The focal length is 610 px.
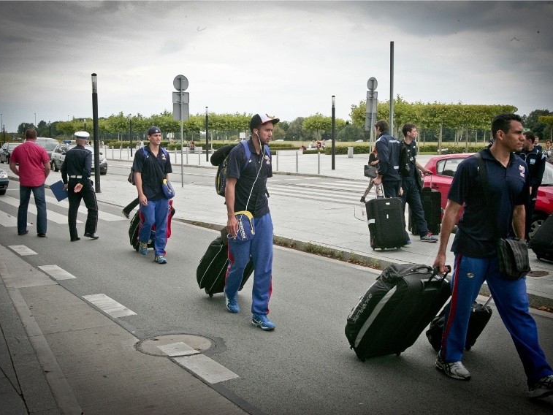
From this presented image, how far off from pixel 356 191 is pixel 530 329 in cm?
1680

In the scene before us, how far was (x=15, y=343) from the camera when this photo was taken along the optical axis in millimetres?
4996

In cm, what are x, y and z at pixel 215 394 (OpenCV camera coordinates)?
(-41, 126, 408)

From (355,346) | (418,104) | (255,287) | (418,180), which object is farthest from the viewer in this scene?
(418,104)

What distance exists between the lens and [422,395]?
408 cm

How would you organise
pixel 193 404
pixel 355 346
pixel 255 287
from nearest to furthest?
pixel 193 404 < pixel 355 346 < pixel 255 287

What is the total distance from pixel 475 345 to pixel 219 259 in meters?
2.70

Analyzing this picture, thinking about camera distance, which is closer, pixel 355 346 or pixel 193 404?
pixel 193 404

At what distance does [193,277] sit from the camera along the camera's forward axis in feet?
25.3

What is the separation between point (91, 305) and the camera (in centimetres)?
635

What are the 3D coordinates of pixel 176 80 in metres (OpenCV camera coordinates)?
(-3.43, -4.38, 20.89)

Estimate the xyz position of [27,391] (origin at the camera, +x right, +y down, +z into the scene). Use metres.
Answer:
(-1.63, 1.21, 3.99)

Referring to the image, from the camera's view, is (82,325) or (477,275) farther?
(82,325)

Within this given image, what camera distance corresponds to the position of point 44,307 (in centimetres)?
622

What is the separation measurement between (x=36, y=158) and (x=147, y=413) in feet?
26.9

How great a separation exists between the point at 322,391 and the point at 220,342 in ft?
4.35

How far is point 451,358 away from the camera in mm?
4388

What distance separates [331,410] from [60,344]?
2.50 m

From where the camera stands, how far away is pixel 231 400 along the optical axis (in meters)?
3.99

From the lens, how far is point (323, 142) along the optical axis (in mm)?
68972

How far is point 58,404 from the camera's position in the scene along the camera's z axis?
382 cm

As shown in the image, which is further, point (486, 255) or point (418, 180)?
point (418, 180)

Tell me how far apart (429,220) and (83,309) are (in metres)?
6.25
